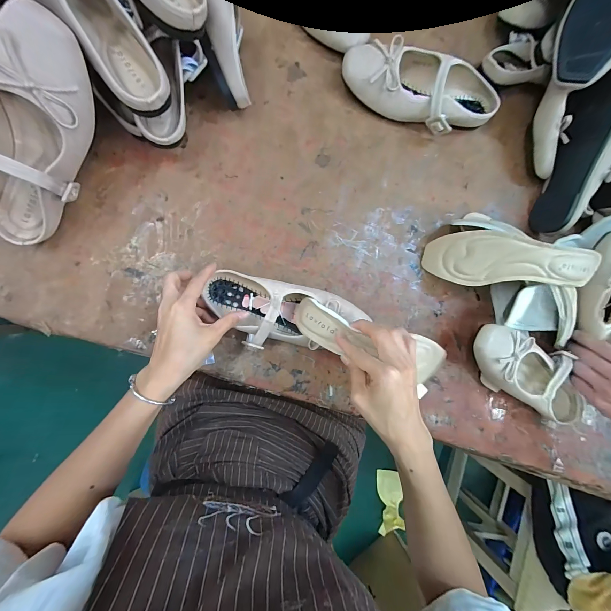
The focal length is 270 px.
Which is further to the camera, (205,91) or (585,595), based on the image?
(585,595)

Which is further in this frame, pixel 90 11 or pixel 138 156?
pixel 138 156

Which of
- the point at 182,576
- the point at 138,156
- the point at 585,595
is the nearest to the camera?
the point at 182,576

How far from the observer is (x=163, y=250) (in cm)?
38.7

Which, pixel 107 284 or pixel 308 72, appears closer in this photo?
pixel 107 284

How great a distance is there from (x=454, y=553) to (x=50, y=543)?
0.406 metres

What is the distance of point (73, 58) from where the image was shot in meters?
0.263

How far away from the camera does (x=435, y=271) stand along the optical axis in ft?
1.373

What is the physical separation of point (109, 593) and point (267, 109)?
1.729 ft

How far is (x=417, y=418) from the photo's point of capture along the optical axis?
29.5cm

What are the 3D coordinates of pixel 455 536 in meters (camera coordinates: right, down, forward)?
(0.168, 0.258, 0.302)

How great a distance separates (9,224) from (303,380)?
432 mm

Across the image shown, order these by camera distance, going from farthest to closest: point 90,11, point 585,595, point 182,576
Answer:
point 585,595
point 90,11
point 182,576

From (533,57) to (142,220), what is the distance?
0.674 metres

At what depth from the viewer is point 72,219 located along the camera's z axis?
1.195 feet

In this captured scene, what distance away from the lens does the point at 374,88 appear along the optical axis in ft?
1.273

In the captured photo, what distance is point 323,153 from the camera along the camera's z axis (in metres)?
0.414

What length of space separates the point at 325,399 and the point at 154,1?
0.504 m

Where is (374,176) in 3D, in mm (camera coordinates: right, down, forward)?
(109, -203, 425)

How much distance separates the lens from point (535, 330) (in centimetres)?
44.3

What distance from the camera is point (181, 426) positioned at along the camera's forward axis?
16.51 inches

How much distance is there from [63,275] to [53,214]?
0.079 m

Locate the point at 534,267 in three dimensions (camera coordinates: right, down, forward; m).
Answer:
(0.309, -0.052, 0.364)
